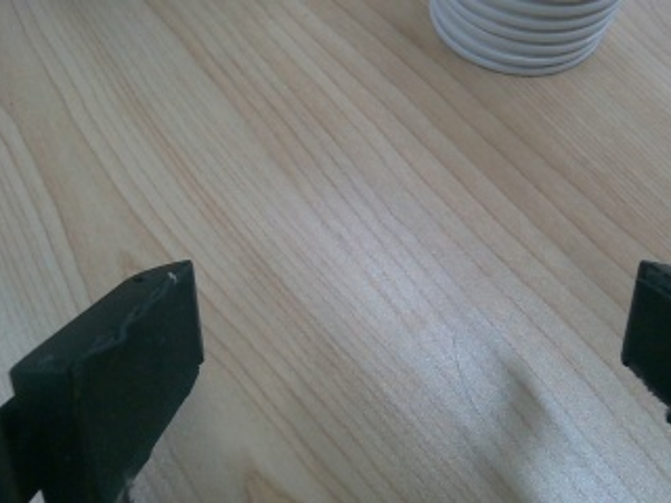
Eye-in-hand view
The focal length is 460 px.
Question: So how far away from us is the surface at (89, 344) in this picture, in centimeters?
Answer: 6.3 cm

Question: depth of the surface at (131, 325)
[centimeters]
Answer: 7.0 cm

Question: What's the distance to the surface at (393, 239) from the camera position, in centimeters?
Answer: 14.2 cm

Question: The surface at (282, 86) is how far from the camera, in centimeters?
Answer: 17.2 cm

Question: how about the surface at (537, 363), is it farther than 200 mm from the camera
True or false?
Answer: false

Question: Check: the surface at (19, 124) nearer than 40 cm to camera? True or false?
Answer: true

